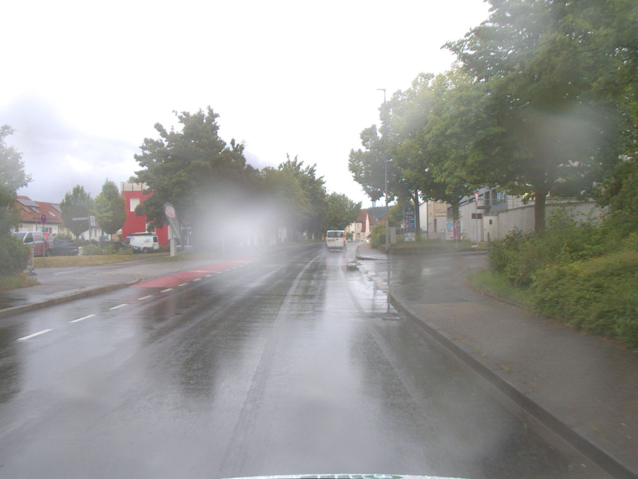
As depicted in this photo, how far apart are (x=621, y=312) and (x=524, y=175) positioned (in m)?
11.6

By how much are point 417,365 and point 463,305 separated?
544 centimetres

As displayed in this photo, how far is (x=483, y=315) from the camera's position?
36.8 ft

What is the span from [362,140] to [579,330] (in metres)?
35.4

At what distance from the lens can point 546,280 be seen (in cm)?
1123

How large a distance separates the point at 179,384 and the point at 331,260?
50664mm

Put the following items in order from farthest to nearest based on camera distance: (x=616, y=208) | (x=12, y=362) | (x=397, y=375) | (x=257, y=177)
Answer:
(x=257, y=177) → (x=12, y=362) → (x=616, y=208) → (x=397, y=375)

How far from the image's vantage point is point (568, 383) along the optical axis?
20.0 feet

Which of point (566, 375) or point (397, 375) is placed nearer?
point (566, 375)

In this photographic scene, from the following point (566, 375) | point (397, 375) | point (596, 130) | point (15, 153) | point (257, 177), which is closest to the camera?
point (566, 375)

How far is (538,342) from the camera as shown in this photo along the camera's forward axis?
840cm

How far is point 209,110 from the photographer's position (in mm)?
43306

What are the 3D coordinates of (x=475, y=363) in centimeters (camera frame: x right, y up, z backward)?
(188, -142, -773)

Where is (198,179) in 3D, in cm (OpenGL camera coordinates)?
(-787, 372, -4209)

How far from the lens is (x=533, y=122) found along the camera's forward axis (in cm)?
1484

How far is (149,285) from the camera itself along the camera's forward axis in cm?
1991

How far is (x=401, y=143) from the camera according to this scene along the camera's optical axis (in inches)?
1554

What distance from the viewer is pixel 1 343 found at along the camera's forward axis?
1604 centimetres

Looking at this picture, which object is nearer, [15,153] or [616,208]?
[616,208]

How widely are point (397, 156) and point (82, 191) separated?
115 feet

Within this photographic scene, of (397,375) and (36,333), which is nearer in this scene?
(397,375)

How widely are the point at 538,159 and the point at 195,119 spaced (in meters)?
31.2

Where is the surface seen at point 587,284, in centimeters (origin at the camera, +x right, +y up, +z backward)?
(413, -65, -991)
